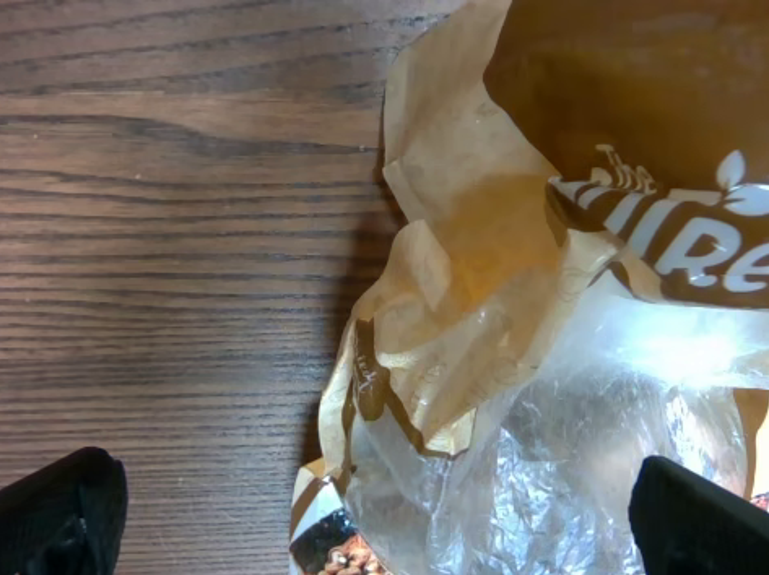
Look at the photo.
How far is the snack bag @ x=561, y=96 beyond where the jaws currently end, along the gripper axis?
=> Approximately 16 mm.
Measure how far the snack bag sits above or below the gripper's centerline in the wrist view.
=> Up 64 mm.
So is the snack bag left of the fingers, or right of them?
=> Right.
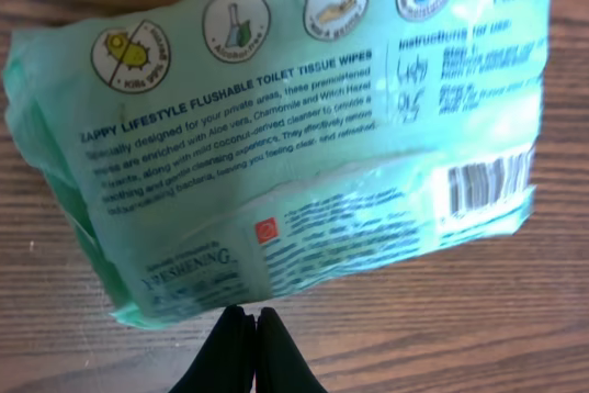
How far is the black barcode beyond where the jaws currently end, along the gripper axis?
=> Approximately 6 mm.
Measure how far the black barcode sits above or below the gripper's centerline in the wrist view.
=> Up 39 mm.
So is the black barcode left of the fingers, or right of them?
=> Right.
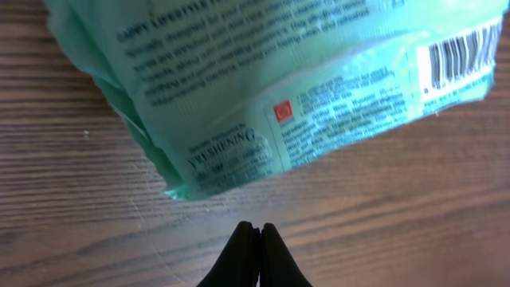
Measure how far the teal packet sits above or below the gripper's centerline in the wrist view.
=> Up 57 mm.
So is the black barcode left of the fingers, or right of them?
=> Right.
